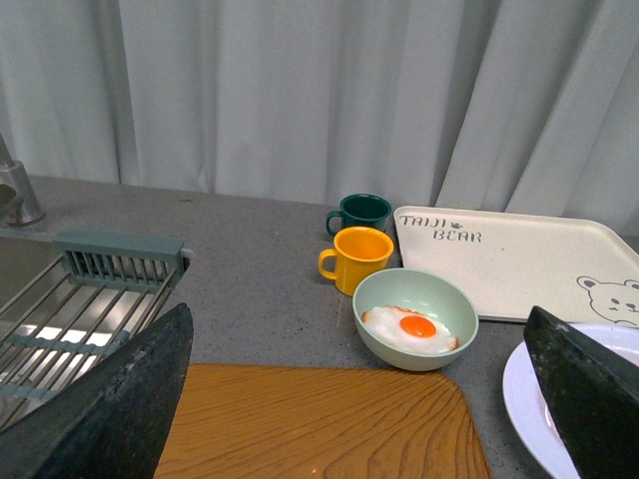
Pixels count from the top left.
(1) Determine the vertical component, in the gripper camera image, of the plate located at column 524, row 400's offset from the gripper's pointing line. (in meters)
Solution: Down: 0.243 metres
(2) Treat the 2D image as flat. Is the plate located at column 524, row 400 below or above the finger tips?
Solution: Below
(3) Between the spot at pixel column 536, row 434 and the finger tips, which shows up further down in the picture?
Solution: The spot at pixel column 536, row 434
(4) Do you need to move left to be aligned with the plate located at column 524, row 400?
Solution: Nope
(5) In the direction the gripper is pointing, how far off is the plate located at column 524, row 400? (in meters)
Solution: About 0.167 metres
